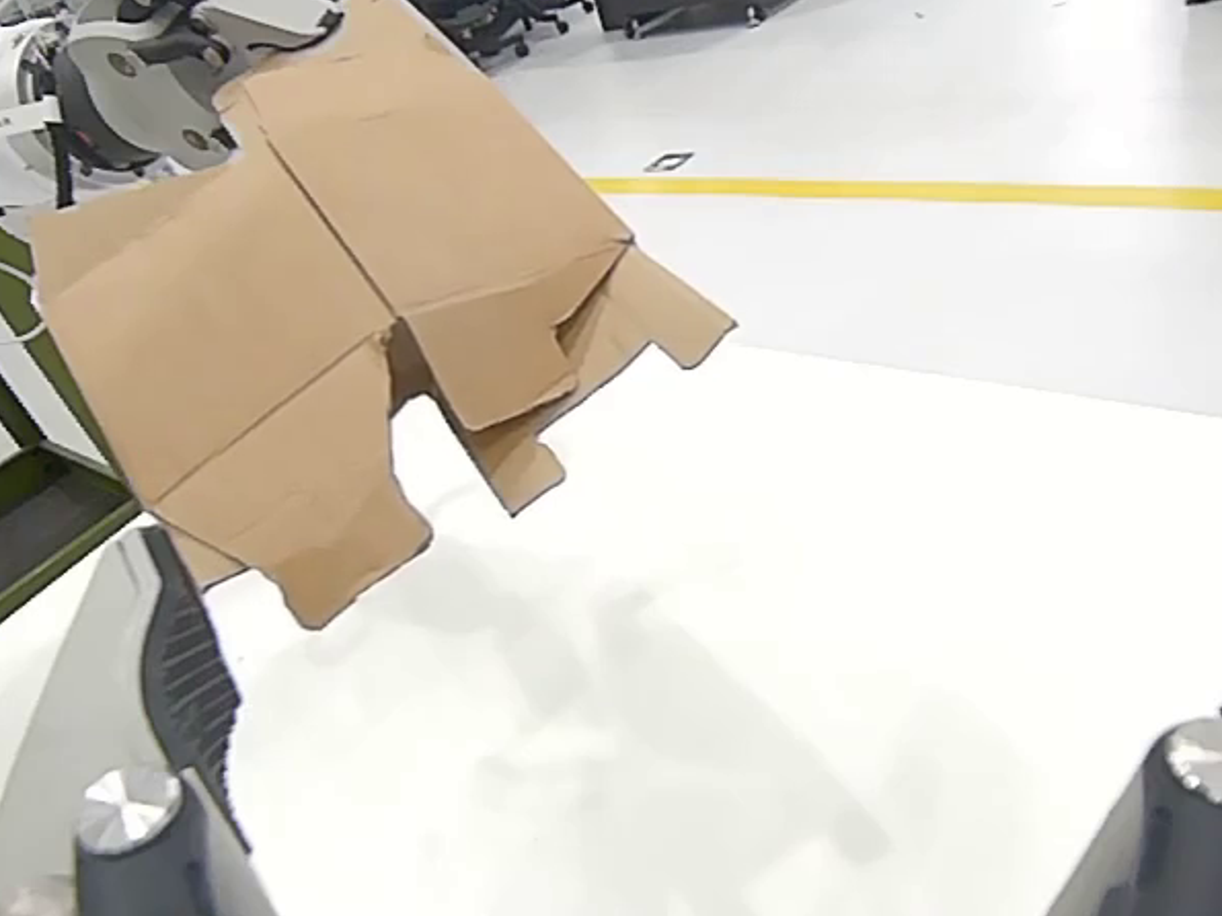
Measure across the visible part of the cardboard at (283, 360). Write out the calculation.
Actual size ≈ 16.1 cm
Endpoints: (125, 473), (562, 162)
Apparent size = sqrt((562 - 125)^2 + (473 - 162)^2) = 536 px
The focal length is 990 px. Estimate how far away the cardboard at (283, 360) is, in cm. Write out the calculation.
Distance = focal length * actual size / apparent size = 990 * 16.1 / 536 = 29.7 cm
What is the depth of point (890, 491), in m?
0.521
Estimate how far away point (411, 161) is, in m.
0.318
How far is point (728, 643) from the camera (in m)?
0.470
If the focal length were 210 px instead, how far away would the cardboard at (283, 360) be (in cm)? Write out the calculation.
Distance = focal length * actual size / apparent size = 210 * 16.1 / 536 = 6.3 cm
